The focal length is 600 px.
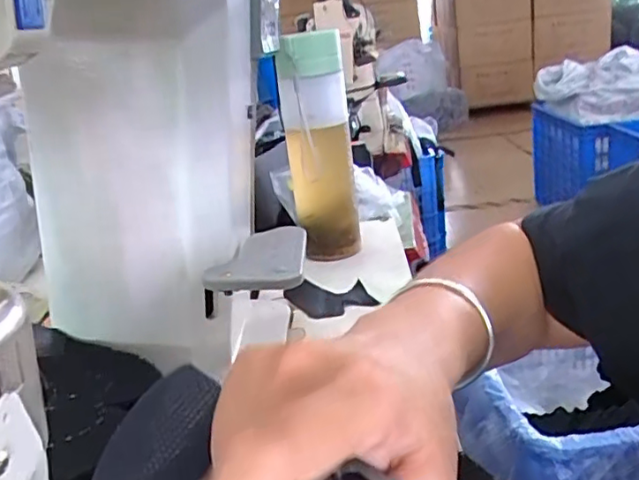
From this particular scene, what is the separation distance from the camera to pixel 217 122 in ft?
1.497

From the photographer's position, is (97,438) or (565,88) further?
(565,88)

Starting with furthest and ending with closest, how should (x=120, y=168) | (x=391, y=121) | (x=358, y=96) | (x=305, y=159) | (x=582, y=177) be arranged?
(x=582, y=177) > (x=391, y=121) > (x=358, y=96) > (x=305, y=159) > (x=120, y=168)

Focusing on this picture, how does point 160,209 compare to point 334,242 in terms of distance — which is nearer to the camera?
point 160,209

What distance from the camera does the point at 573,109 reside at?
2.283 metres

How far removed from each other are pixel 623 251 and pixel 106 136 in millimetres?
309

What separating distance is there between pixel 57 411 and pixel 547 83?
236.2 centimetres

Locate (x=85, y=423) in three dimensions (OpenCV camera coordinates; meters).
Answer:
(-0.137, 0.107, 0.353)

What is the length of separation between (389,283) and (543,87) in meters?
2.054

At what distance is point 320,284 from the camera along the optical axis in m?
0.597

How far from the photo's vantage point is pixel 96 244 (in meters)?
0.408

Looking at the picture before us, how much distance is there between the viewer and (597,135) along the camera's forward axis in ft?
7.095

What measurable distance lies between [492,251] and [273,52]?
298 millimetres

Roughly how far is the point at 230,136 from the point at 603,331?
12.28 inches

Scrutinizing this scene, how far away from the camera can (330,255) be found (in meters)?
0.671

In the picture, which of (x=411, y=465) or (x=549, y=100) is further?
(x=549, y=100)

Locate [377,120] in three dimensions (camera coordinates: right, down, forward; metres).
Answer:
(0.132, -0.273, 1.374)

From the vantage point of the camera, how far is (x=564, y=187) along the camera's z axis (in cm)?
235.4

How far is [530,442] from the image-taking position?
0.617 metres

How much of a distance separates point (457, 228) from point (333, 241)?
2009mm

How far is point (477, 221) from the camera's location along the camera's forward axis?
8.794 ft

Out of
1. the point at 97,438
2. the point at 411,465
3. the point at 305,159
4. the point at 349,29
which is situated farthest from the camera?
the point at 349,29

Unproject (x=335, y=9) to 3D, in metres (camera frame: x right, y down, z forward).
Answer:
(0.030, -0.420, 1.096)
